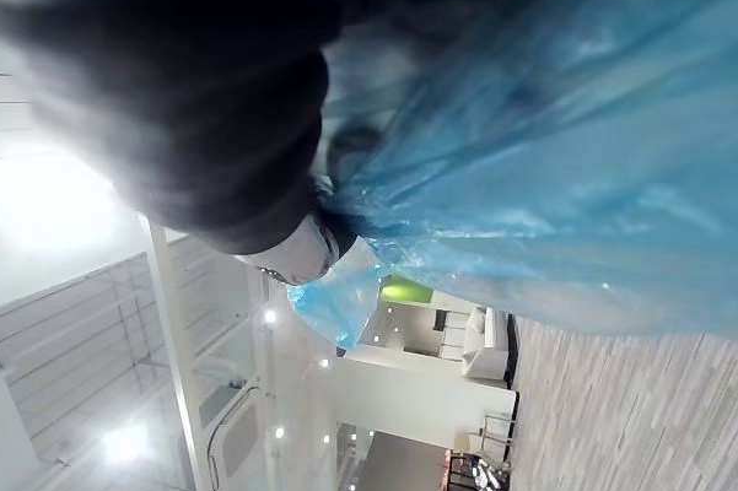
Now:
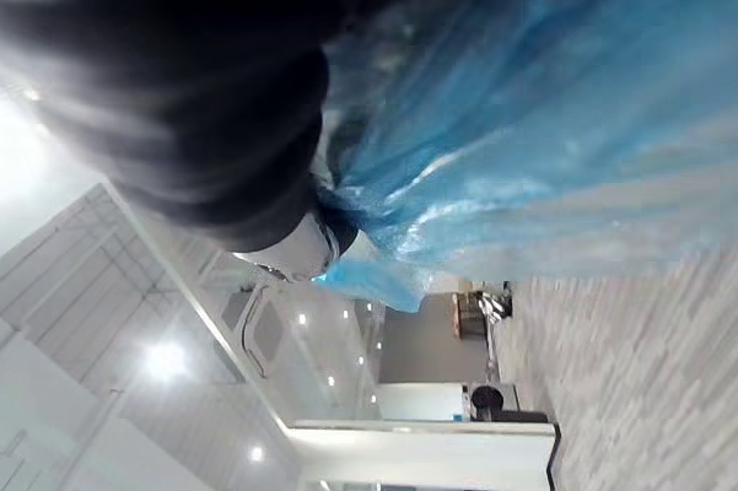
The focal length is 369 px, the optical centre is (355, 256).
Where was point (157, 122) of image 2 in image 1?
on the gripper
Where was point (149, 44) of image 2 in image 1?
on the gripper
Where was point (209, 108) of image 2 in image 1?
on the gripper
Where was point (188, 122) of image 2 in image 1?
on the gripper
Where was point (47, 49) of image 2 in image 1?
on the gripper
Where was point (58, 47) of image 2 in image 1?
on the gripper
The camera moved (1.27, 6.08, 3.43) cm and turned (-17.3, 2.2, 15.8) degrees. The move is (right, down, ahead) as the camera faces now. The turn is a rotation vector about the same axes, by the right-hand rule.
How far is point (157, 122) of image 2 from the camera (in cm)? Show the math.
Match in image 1: it moves with the camera, so can't triangulate
Estimated depth ≈ 4.3 cm
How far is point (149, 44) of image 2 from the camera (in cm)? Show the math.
Match in image 1: it moves with the camera, so can't triangulate
Estimated depth ≈ 4.0 cm
